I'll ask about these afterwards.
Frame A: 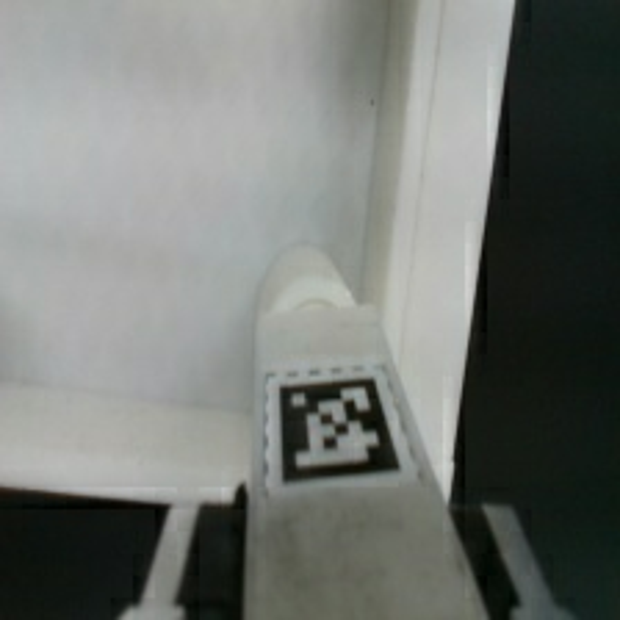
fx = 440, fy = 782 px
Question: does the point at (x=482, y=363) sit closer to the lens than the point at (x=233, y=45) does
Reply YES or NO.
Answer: NO

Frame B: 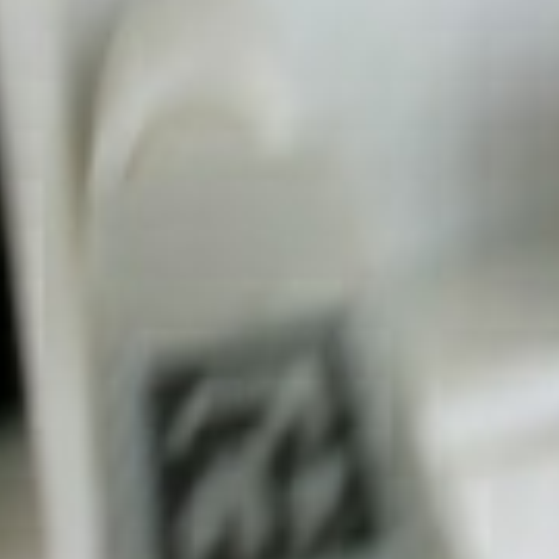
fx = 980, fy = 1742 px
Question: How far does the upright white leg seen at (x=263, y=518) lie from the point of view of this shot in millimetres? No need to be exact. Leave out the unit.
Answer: 97

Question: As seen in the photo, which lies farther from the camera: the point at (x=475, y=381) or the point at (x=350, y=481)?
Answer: point at (x=475, y=381)

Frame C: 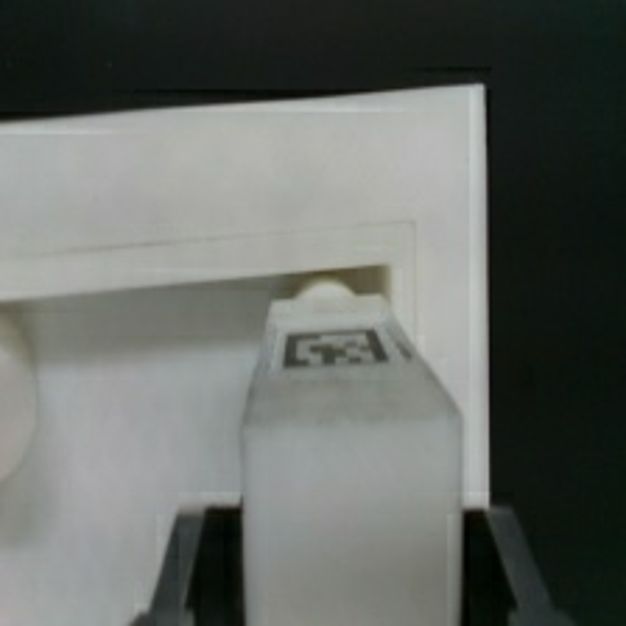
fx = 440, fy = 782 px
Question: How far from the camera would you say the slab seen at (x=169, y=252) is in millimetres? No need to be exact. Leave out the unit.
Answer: 125

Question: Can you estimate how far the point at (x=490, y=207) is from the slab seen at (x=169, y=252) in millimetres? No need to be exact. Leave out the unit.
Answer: 106

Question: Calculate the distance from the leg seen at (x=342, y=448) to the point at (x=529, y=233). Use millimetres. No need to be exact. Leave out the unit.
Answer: 118

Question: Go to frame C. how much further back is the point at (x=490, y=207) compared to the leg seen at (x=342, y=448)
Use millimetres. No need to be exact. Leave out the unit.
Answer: 90

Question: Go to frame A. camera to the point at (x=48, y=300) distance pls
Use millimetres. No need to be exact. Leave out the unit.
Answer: 136

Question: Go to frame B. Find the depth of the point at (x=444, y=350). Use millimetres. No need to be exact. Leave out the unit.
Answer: 149

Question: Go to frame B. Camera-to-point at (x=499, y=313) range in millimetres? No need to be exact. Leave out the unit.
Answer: 152

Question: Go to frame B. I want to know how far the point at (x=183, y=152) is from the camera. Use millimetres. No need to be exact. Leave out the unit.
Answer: 140

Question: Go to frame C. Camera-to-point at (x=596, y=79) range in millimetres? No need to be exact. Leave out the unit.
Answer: 151

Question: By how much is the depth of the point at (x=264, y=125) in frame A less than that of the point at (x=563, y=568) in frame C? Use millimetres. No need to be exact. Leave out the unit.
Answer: 23

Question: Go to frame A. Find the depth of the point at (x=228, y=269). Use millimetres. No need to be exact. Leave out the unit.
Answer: 143

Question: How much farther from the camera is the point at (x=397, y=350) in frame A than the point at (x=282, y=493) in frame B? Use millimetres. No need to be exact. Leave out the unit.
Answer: 30

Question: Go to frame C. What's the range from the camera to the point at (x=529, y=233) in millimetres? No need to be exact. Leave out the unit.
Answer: 154

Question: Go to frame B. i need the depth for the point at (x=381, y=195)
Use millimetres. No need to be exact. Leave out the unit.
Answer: 169

